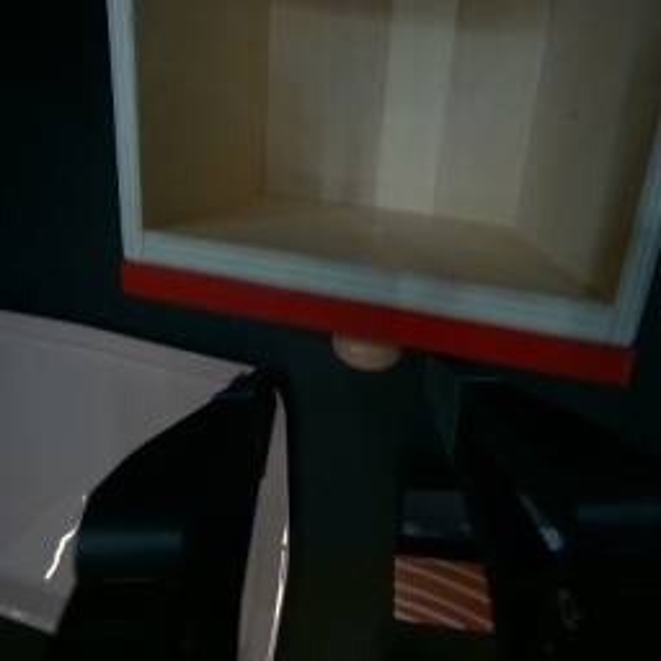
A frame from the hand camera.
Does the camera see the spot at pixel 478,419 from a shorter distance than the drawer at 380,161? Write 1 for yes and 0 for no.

1

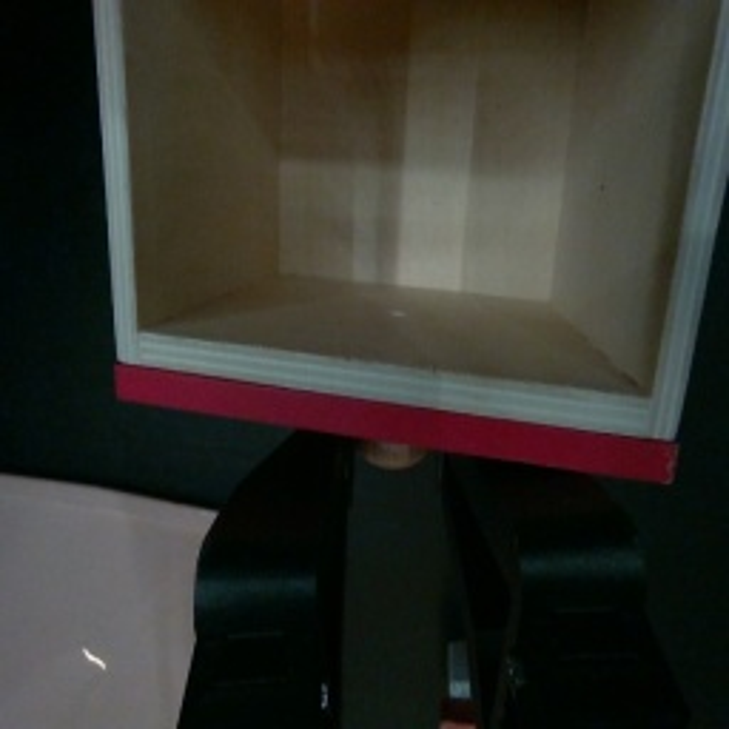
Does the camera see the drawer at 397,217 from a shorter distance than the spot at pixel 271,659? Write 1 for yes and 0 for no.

0

